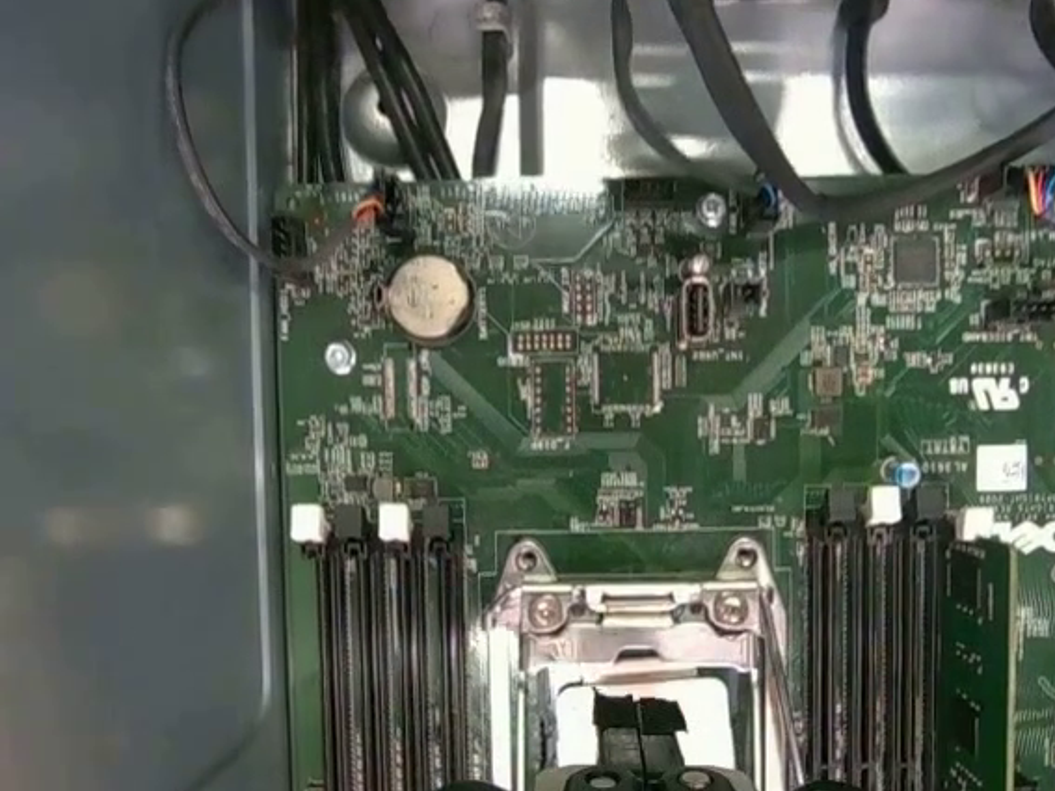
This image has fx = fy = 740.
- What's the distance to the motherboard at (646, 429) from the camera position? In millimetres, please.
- 190 mm
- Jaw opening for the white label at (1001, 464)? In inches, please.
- 0.5 in
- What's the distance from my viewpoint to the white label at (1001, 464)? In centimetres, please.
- 19.1 cm
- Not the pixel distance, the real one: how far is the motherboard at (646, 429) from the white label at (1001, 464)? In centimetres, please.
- 9.3 cm
